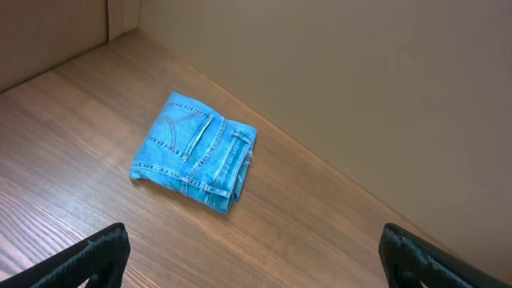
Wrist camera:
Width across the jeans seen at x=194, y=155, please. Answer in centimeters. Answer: 23 cm.
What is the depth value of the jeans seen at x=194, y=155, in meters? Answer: 0.54 m.
